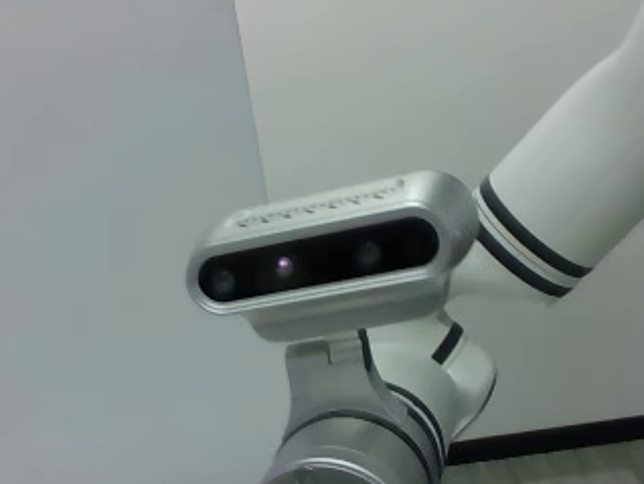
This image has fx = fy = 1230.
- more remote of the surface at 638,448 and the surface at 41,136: surface at 638,448
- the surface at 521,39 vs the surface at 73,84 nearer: surface at 73,84
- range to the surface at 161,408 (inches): 33.6
